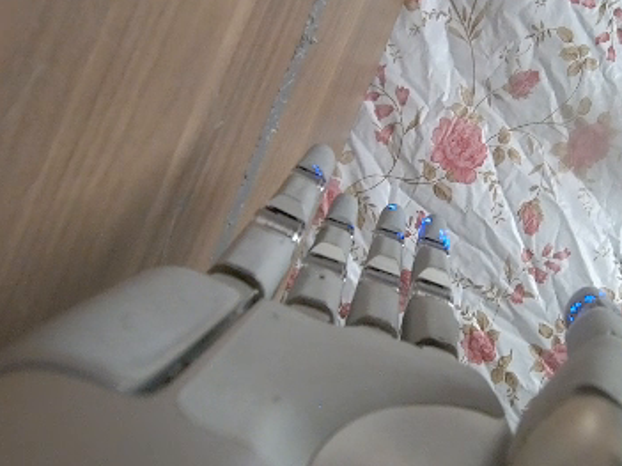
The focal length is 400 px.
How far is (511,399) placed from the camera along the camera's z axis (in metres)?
0.489

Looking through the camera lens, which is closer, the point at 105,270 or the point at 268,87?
the point at 105,270

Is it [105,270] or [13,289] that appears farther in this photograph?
[105,270]

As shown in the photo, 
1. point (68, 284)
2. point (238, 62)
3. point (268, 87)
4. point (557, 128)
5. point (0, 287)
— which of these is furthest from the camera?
point (557, 128)

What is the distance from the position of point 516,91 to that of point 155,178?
46.5 centimetres

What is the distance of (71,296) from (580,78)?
0.550m

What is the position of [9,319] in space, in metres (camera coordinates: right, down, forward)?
(-0.090, 0.025, 0.154)

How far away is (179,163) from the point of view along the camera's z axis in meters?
0.202

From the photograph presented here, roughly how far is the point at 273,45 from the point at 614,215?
1.582 ft

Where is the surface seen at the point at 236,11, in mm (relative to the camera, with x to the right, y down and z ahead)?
(-30, -90, 190)

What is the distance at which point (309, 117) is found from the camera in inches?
13.40

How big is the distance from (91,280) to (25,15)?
0.093 metres

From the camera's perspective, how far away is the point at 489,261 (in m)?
0.485

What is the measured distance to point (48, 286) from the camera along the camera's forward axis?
6.39 inches

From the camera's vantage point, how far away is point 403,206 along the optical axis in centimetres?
51.2

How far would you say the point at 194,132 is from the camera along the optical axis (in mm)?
201

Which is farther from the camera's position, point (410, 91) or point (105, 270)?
point (410, 91)

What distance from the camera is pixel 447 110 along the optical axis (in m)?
0.497

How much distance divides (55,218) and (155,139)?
0.045 metres

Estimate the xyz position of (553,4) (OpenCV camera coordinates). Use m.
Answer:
(0.309, -0.274, 0.449)

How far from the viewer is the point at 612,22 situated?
0.433m

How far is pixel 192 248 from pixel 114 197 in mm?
79

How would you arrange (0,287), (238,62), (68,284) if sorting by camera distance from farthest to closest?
(238,62)
(68,284)
(0,287)
